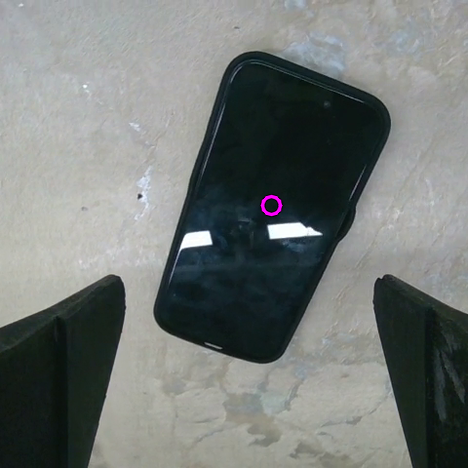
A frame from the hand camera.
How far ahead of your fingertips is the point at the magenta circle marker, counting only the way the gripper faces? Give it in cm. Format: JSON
{"value_cm": 5.5}
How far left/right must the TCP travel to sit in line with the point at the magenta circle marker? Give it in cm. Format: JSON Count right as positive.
{"right_cm": 1.0}
